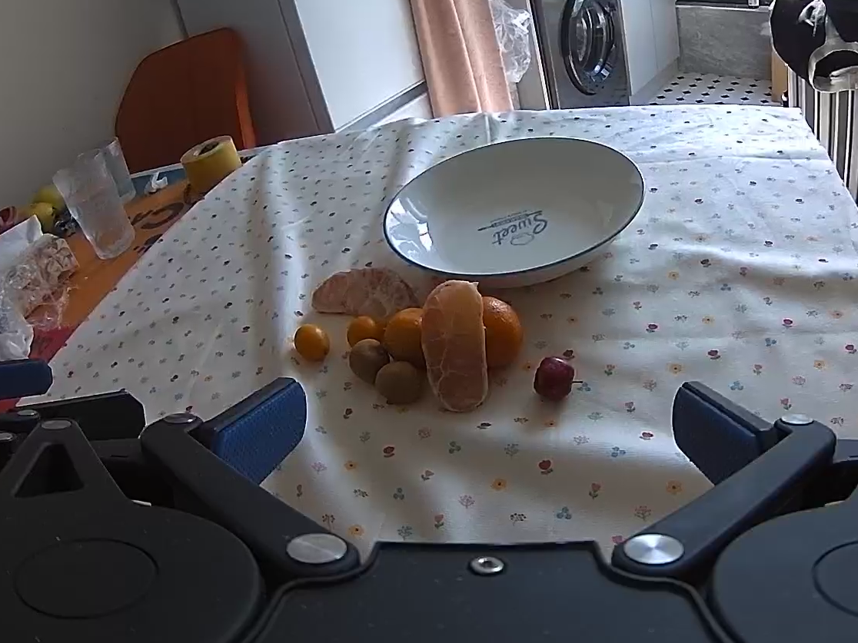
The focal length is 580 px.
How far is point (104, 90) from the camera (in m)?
1.237
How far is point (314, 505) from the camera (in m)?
0.279
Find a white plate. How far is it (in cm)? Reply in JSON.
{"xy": [447, 200], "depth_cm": 50.5}
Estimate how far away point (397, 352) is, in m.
0.350
